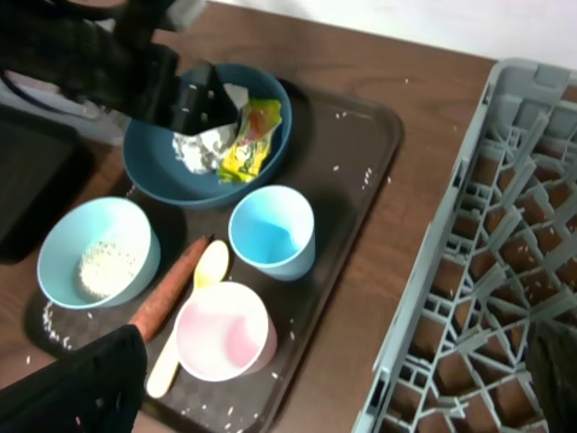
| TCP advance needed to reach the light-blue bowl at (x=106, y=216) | 32 cm |
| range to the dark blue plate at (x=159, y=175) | 47 cm |
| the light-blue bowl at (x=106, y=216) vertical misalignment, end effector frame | 11 cm down |
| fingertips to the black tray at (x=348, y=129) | 42 cm |
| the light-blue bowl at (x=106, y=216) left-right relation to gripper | left |
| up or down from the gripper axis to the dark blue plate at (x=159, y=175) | down |
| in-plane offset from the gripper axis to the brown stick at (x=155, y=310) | 18 cm left, 18 cm down |
